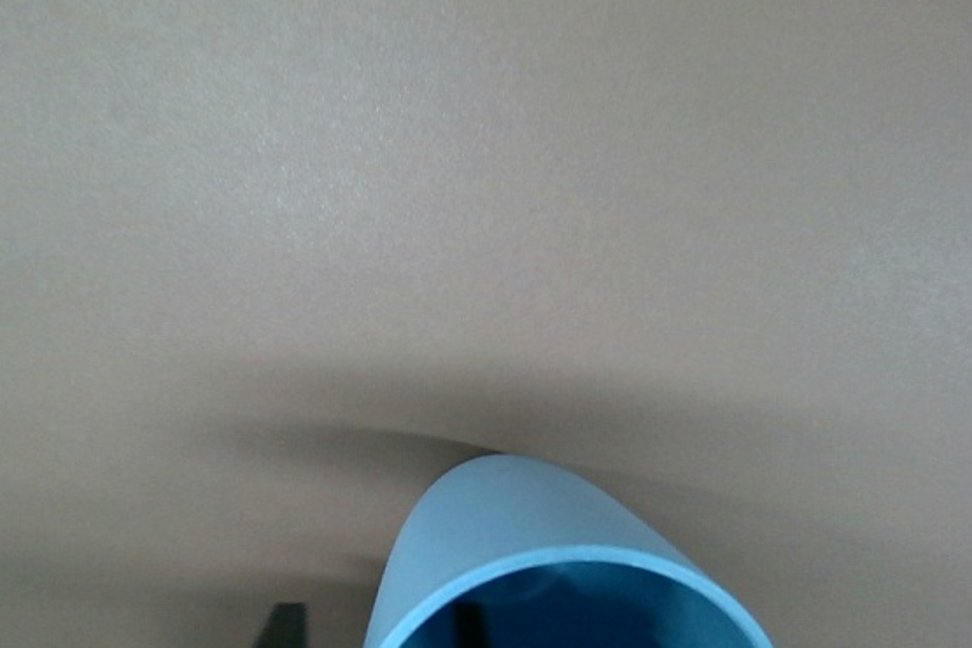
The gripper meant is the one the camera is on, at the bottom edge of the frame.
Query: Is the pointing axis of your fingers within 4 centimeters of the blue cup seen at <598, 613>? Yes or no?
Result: No
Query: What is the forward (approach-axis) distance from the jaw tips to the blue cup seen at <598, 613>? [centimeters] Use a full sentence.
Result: Measured along the approach axis, the fingertips are short of the blue cup seen at <598, 613> by 3.2 centimeters.
